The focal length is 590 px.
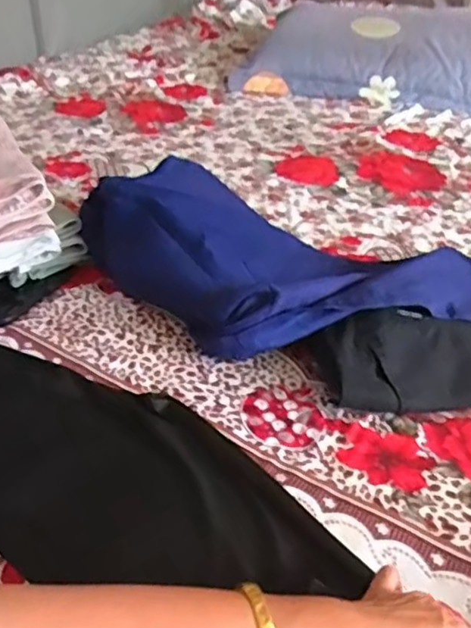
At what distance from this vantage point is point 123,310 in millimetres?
743

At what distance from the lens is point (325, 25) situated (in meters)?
1.469

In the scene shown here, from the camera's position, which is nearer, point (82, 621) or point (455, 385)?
point (82, 621)

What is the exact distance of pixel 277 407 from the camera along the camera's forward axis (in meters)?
0.628

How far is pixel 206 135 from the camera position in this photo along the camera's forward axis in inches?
49.01

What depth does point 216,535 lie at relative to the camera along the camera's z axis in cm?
45.6

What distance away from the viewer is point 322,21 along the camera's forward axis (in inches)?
58.16

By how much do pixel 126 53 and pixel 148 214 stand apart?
1.056 metres

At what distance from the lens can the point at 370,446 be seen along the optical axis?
1.927 ft

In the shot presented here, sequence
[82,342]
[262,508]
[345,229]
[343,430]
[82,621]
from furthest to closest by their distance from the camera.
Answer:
1. [345,229]
2. [82,342]
3. [343,430]
4. [262,508]
5. [82,621]

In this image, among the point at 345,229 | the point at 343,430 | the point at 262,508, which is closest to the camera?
the point at 262,508

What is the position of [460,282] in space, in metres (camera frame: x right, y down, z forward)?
(0.257, -0.028, 0.739)

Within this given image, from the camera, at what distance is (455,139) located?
127.2 centimetres

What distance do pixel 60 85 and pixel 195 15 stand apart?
61.4cm

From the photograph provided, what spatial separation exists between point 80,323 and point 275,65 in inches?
38.46

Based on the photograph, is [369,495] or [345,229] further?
[345,229]

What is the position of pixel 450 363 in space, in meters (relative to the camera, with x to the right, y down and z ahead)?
(0.226, 0.059, 0.666)

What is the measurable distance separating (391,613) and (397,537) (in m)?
0.152

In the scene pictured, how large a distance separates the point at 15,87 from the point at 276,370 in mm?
1039

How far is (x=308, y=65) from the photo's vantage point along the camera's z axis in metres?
1.461

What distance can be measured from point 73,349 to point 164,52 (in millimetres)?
1192

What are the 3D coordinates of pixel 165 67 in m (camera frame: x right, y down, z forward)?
(-0.182, -0.588, 1.562)

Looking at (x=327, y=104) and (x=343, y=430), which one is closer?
(x=343, y=430)
